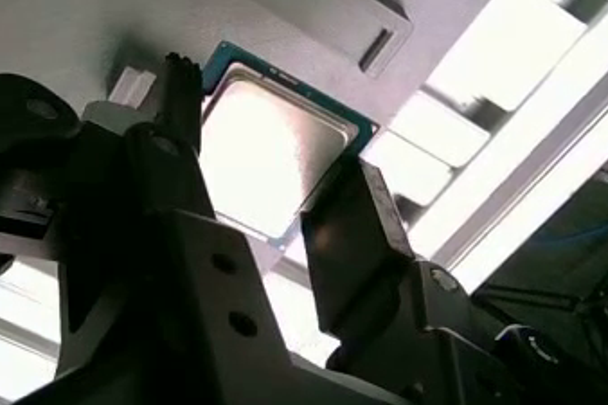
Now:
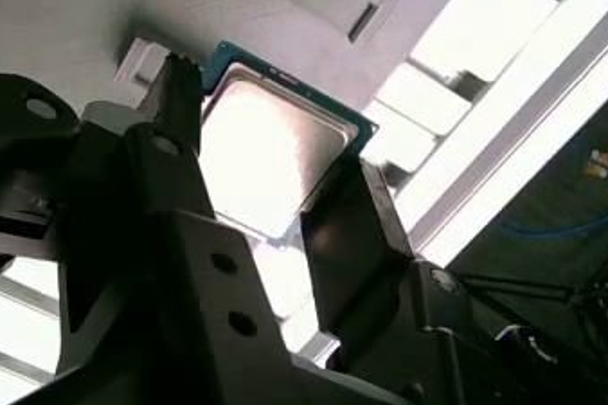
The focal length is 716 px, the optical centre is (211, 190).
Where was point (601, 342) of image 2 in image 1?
[607, 351]
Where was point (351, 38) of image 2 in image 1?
[362, 67]
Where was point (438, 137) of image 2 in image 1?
[454, 169]
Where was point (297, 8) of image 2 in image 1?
[303, 33]
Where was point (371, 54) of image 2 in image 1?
[384, 84]
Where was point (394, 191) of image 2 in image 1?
[406, 226]
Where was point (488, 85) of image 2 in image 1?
[508, 114]
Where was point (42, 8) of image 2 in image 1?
[24, 32]
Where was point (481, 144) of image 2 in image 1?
[500, 177]
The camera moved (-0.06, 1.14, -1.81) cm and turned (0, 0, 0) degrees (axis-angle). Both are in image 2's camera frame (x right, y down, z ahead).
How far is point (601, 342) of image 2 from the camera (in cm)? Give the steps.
Same point in image 1: (607, 351)
Lens distortion: small
Without the rotation = (607, 351) rotated by (0, 0, 0) degrees = (607, 351)
Shift in y = 351 - 342 = 9 px, too small to triangulate
Depth ~ 113.6 cm
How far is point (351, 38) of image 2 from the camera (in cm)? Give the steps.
Same point in image 1: (362, 67)
Lens distortion: small
Without the rotation = (362, 67) rotated by (0, 0, 0) degrees = (362, 67)
Shift in y = 67 - 38 = 29 px
Pixels from centre = 67 - 190 = -123 px
Depth = (focal length * move down - pixels from centre * move ahead) / shift = (716 * 1.14 - (-123) * (-1.81)) / 29 = (816.24 - 222.63) / 29 = 593.61 / 29 = 20.5 cm
